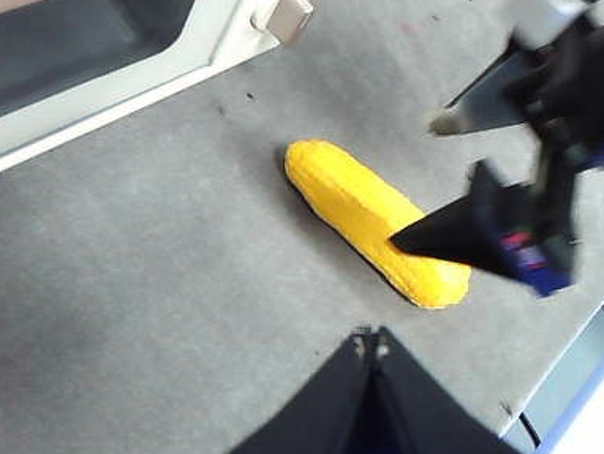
distance from camera to the corn at (369, 220), in mm?
409 millimetres.
Report the depth value at point (188, 342). I need it in mm.
368 millimetres.
Estimate the real-world distance between point (570, 429) and the corn at (369, 220). I need it in mm.
185 millimetres.
Range to point (378, 212), in mm?
407 millimetres.
From where this photo was taken, how far away is point (570, 429), in mm?
439 millimetres.
